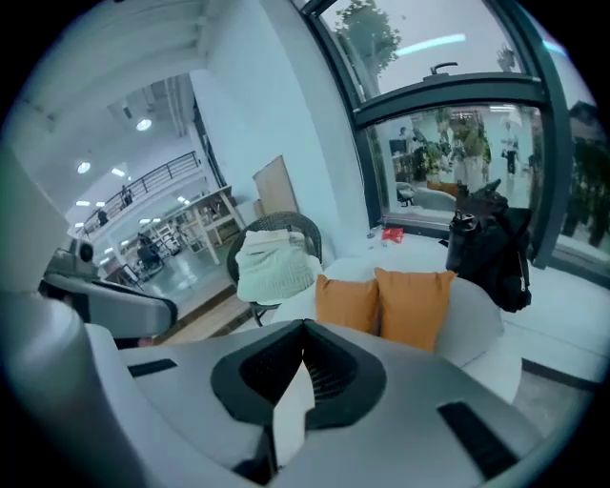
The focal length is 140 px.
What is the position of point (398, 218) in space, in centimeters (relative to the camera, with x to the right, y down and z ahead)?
(57.2, -18.3, 76.7)

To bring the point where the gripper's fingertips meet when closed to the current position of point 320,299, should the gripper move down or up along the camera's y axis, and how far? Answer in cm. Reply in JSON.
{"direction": "down", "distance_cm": 8.9}

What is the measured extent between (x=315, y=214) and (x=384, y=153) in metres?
0.580

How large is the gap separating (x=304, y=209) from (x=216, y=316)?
1.165 metres

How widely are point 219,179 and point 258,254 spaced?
5050mm

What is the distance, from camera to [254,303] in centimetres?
63.7

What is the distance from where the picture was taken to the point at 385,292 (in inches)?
12.43

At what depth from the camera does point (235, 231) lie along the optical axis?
258.8 centimetres

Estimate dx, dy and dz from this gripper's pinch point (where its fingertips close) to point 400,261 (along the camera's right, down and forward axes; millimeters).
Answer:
(331, -11, 321)

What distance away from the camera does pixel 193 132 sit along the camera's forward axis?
3.808 meters

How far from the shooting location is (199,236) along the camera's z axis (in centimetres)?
260.7

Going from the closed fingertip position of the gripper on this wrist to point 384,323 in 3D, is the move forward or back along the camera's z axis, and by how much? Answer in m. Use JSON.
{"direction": "forward", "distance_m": 0.211}

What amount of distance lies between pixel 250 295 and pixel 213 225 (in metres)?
1.232

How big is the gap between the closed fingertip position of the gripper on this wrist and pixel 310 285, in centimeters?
46.7

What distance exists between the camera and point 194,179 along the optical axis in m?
4.658

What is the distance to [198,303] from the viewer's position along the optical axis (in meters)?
1.146

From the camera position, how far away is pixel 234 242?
2.758ft

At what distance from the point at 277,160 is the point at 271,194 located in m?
0.356

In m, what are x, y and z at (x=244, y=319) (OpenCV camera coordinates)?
(-0.487, 0.578, 1.058)

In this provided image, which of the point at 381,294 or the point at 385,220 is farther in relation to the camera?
the point at 385,220

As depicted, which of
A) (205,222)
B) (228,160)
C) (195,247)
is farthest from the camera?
(195,247)

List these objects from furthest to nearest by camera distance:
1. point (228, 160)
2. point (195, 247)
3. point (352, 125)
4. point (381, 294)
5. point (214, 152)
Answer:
point (195, 247) > point (214, 152) > point (228, 160) > point (352, 125) > point (381, 294)

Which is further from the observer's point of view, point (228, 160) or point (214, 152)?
point (214, 152)

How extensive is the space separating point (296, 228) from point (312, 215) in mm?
121

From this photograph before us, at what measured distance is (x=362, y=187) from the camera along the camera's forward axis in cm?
74.2

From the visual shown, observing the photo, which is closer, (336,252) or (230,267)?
(230,267)

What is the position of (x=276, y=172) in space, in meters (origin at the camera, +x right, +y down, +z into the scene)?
(-0.190, -0.533, 0.928)
